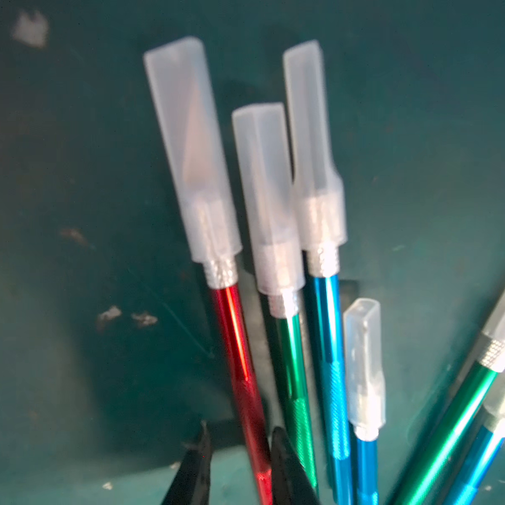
The cap located at (190, 148) is to the right of the end effector, true? No
How far ahead of the fingertips is the cap located at (190, 148), measured along the gripper's pointing direction? [centimetres] Reply in plain English. 0.7 cm ahead.
how much sideways and how much vertical for the gripper to target the red knife located at (237, 345)
[centimetres] Reply in plain English. Needs 0.1 cm left and 3.4 cm up to point at the red knife located at (237, 345).
i need the depth for the red knife located at (237, 345)
[centimetres] Reply in plain English. 8.0 cm or so.
in gripper-cam coordinates, is the cap located at (190, 148) an up move or a down move? Reply in plain English. Up.
